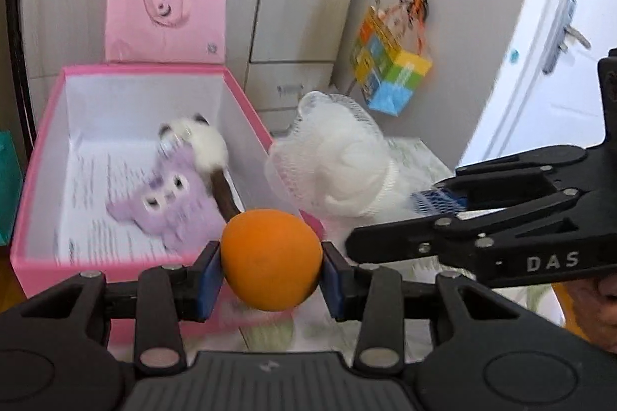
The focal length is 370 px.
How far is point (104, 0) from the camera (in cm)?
88.0
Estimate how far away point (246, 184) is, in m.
0.39
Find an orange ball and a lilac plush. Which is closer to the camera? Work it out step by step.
Orange ball: at (272, 255), depth ≈ 12.8 cm
Lilac plush: at (172, 207), depth ≈ 33.8 cm
Comparison: 12.8 < 33.8
Closer to the camera: orange ball
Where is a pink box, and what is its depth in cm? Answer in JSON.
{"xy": [105, 112], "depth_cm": 42.7}
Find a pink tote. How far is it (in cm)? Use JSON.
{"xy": [163, 15], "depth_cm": 87.2}
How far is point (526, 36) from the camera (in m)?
0.67
